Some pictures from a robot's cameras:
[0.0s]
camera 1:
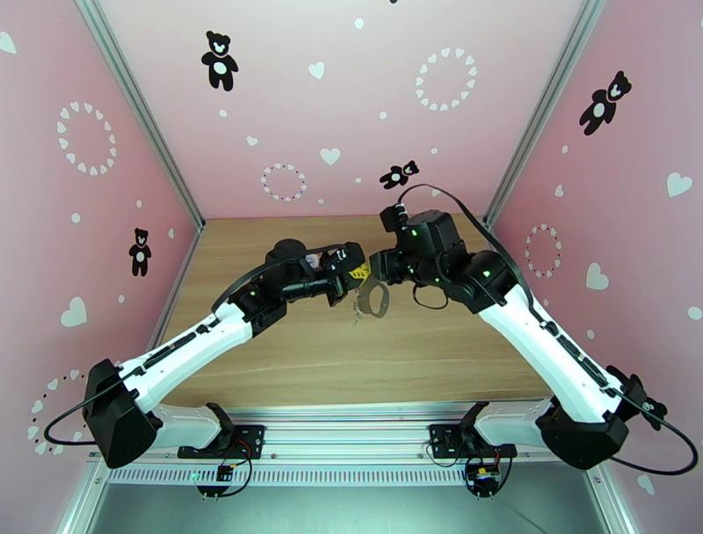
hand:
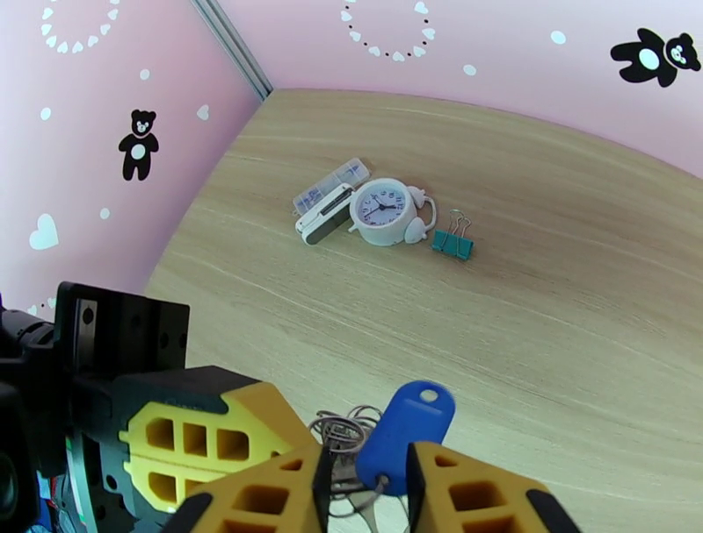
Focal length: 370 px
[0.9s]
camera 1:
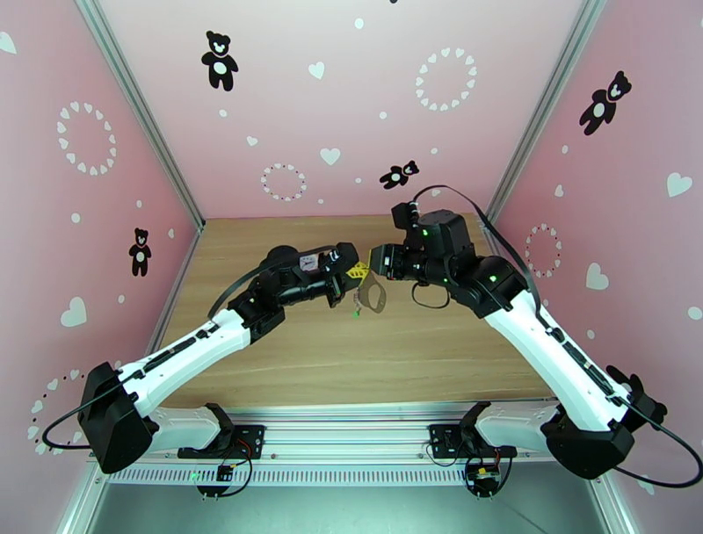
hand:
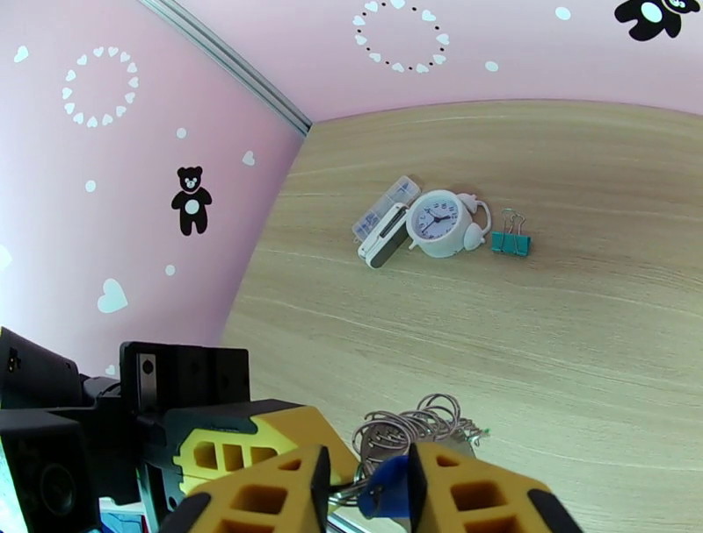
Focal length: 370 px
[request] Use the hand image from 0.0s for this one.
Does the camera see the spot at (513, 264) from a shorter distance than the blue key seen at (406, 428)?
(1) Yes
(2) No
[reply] 2
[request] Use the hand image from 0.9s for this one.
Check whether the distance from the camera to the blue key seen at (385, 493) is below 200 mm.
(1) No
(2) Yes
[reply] 2
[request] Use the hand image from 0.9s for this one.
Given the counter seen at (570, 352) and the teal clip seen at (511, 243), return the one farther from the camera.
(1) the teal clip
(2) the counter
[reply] 1
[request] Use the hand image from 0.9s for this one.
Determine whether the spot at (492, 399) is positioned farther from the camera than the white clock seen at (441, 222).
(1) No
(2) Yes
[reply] 1
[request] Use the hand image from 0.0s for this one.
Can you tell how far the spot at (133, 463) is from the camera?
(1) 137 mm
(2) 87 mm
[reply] 2
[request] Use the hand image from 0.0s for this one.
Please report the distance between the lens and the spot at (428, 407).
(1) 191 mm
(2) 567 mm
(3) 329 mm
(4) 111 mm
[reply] 4
